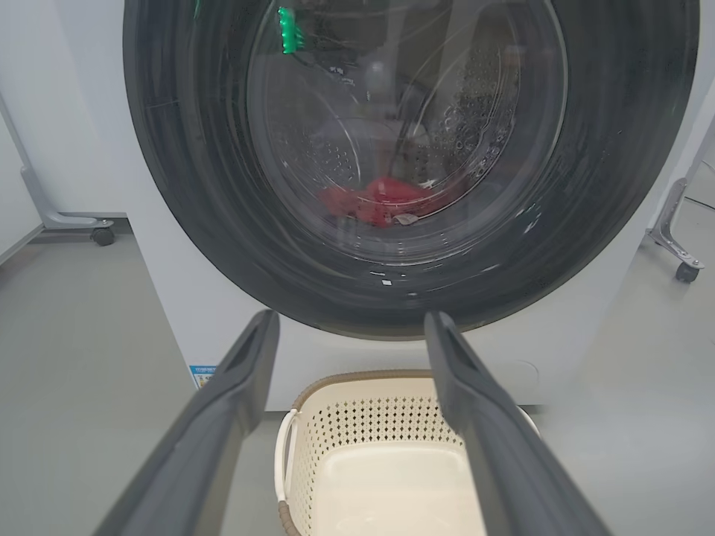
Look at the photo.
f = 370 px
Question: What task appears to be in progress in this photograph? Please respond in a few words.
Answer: Handling laundry

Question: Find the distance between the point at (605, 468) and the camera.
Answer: 0.535 metres

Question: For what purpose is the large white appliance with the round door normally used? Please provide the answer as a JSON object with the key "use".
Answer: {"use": "washing clothes"}

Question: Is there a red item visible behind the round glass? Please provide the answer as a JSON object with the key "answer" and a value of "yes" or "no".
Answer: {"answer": "yes"}

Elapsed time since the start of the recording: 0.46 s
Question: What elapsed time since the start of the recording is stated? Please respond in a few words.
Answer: 0.46 s

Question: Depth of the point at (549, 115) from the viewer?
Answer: 0.348 metres

